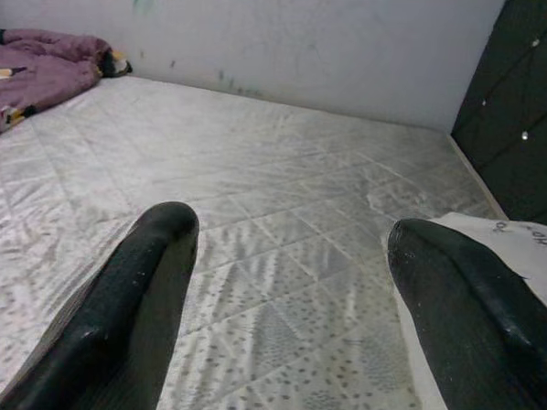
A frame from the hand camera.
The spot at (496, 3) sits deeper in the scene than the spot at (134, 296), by 40.1 inches.
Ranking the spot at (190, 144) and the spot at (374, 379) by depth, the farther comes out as the spot at (190, 144).
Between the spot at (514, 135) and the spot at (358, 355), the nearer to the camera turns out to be the spot at (358, 355).
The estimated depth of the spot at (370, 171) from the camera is 38.7 inches.
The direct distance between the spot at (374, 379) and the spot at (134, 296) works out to 19.5 inches.
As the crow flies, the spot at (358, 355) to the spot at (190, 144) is 26.9 inches.
